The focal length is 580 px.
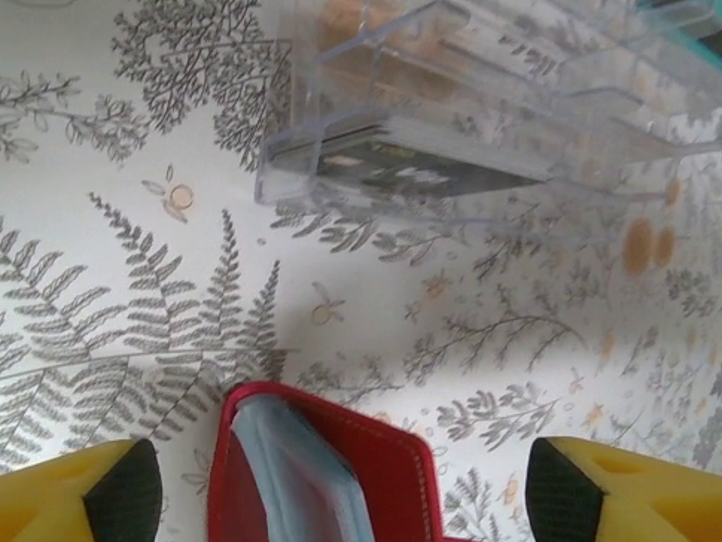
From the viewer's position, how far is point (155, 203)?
176 millimetres

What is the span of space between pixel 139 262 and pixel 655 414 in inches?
16.51

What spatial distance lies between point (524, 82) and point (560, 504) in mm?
241

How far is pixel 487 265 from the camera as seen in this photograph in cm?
28.9

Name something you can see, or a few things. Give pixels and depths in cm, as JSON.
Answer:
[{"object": "card holder", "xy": [343, 490], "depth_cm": 16.3}]

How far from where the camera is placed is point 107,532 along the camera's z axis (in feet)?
0.245

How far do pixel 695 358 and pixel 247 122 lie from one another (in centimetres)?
44.8

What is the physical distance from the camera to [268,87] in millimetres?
194

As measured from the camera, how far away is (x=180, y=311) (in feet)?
0.618

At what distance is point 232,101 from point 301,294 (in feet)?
0.244

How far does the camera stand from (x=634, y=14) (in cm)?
19.9

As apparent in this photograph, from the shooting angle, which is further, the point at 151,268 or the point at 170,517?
the point at 170,517

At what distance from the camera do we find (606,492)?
72 mm

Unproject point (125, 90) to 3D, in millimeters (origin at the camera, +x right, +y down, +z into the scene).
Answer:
(-69, -53, 164)

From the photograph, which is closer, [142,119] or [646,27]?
[142,119]

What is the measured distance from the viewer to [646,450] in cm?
45.5

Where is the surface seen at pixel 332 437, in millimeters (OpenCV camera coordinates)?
(-9, 53, 188)

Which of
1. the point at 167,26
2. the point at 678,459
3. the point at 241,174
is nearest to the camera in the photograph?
the point at 167,26
